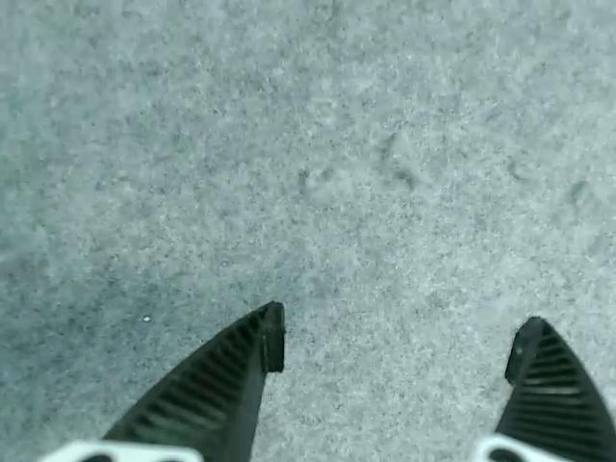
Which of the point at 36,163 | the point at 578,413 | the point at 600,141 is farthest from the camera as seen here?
the point at 600,141

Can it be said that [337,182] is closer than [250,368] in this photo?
No

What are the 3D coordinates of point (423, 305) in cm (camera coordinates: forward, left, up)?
(18.7, -4.5, -3.2)

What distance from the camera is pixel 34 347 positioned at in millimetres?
168

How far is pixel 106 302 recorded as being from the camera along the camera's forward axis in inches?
6.72

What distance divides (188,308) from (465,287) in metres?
0.12

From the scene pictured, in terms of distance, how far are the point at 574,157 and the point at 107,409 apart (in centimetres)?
22.3

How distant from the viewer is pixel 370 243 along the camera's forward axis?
0.601 ft

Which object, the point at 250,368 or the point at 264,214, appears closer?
the point at 250,368

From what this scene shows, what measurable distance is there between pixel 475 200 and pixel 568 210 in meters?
0.04

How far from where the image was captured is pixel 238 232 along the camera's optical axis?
0.578ft

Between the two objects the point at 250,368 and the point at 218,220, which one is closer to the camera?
the point at 250,368

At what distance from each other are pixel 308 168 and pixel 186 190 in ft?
0.16

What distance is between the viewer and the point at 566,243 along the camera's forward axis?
0.19 meters

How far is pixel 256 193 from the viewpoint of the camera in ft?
0.58

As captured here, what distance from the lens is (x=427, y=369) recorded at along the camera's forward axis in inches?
7.41

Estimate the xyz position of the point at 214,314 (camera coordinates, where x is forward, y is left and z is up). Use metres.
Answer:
(0.176, 0.042, -0.033)

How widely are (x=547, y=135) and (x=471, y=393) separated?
0.12 meters

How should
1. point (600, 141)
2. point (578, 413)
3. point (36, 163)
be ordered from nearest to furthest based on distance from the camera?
point (578, 413) < point (36, 163) < point (600, 141)

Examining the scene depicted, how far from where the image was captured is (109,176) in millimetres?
168

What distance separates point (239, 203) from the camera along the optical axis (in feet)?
0.58

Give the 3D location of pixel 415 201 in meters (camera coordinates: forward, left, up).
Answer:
(0.185, -0.041, 0.013)

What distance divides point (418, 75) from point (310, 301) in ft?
0.34
